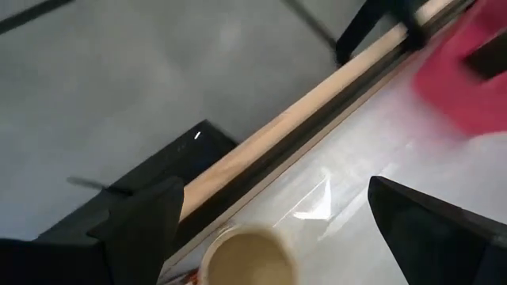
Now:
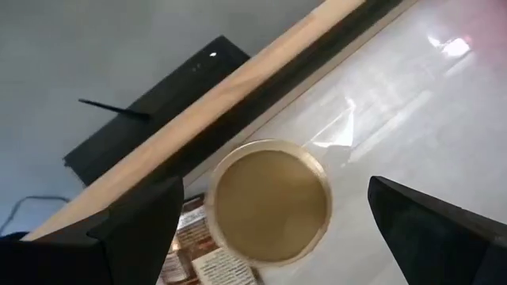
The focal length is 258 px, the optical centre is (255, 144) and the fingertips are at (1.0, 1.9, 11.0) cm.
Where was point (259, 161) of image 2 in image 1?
[239, 246]
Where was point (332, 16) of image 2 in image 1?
[298, 117]
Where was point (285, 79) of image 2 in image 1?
[264, 165]
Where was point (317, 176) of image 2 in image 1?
[289, 259]
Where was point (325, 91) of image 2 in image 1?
[299, 172]
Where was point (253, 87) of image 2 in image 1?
[237, 173]
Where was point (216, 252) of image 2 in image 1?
out of view
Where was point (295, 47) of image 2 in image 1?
[272, 140]
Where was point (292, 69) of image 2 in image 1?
[270, 156]
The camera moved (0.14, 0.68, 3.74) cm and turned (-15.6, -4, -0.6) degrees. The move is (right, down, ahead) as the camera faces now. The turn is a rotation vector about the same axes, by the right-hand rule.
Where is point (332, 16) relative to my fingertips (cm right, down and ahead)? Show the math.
Match in image 1: (298, 117)
Lens distortion: small, but the point shifts too little to triangulate reliably
Depth: about 22.4 cm
Right of the camera: about 6.8 cm
Down from the camera: about -11.3 cm
From the fingertips = (right, down, depth) - fingertips = (6.8, -11.3, 22.4) - (1.0, 1.9, 11.0) = (5.8, -13.2, 11.4) cm
Between the fingers? no
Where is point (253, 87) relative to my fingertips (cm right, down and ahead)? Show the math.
Match in image 1: (237, 173)
Lens distortion: small
Without the rotation = (237, 173) rotated by (15.6, 4, 0.6) degrees = (255, 102)
Shift in y = 102 - 87 = 15 px
Pixels from centre = 102 - 144 = -42 px
Depth = (focal length * move down - pixels from centre * move ahead) / shift = (258 * 0.68 - (-42) * 3.74) / 15 = (175.44 - (-157.08)) / 15 = 332.52 / 15 = 22.2 cm
Right of the camera = (x - centre x) * depth / focal length = (253 - 255) * 22.2 / 258 = -0.2 cm
Down from the camera = (y - centre y) * depth / focal length = (87 - 144) * 22.2 / 258 = -4.9 cm
From the fingertips = (right, down, depth) - fingertips = (-0.2, -4.9, 22.2) - (1.0, 1.9, 11.0) = (-1.2, -6.8, 11.2) cm
Between the fingers? no
